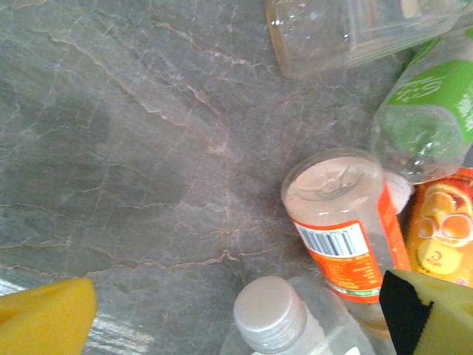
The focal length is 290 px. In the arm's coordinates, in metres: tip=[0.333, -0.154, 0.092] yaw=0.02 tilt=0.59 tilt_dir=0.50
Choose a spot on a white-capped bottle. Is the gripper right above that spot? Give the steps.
White-capped bottle: at (269, 314)
Going straight down, the gripper lands at: (164, 218)
Gap right in the picture ≈ 0.044 m
Gap up in the picture ≈ -0.053 m
Picture right, in the arm's axes = (cos(yaw), sin(yaw)) = (cos(0.02), sin(0.02)) = (1.000, 0.020)
Picture up, in the arm's axes = (-sin(yaw), cos(yaw)) = (-0.020, 1.000)
Move = gap right × picture right + gap up × picture up = 0.044 × (1.000, 0.020) + (-0.053) × (-0.020, 1.000) = (0.045, -0.052) m
Goal = tip + move = (0.333, -0.154) + (0.045, -0.052) = (0.378, -0.206) m
Distance to move = √(0.045² + (-0.052)²) = 0.069 m
Lined up (within 0.02 m)? 0.069 ≥ 0.02, so no
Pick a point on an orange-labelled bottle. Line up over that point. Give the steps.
Orange-labelled bottle: at (344, 244)
Going straight down, the gripper lands at: (164, 218)
Gap right in the picture ≈ 0.081 m
Gap up in the picture ≈ -0.014 m
Picture right, in the arm's axes = (cos(yaw), sin(yaw)) = (cos(0.02), sin(0.02)) = (1.000, 0.020)
Picture up, in the arm's axes = (-sin(yaw), cos(yaw)) = (-0.020, 1.000)
Move = gap right × picture right + gap up × picture up = 0.081 × (1.000, 0.020) + (-0.014) × (-0.020, 1.000) = (0.081, -0.012) m
Goal = tip + move = (0.333, -0.154) + (0.081, -0.012) = (0.414, -0.166) m
Distance to move = √(0.081² + (-0.012)²) = 0.082 m
Lined up before the move (within 0.02 m)? 0.082 ≥ 0.02, so no
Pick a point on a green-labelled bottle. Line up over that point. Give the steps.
Green-labelled bottle: at (432, 103)
Going straight down, the gripper lands at: (164, 218)
Gap right in the picture ≈ 0.166 m
Gap up in the picture ≈ 0.061 m
Picture right, in the arm's axes = (cos(yaw), sin(yaw)) = (cos(0.02), sin(0.02)) = (1.000, 0.020)
Picture up, in the arm's axes = (-sin(yaw), cos(yaw)) = (-0.020, 1.000)
Move = gap right × picture right + gap up × picture up = 0.166 × (1.000, 0.020) + 0.061 × (-0.020, 1.000) = (0.165, 0.064) m
Goal = tip + move = (0.333, -0.154) + (0.165, 0.064) = (0.498, -0.090) m
Distance to move = √(0.165² + 0.064²) = 0.177 m
Lined up before the move (within 0.02 m)? 0.177 ≥ 0.02, so no
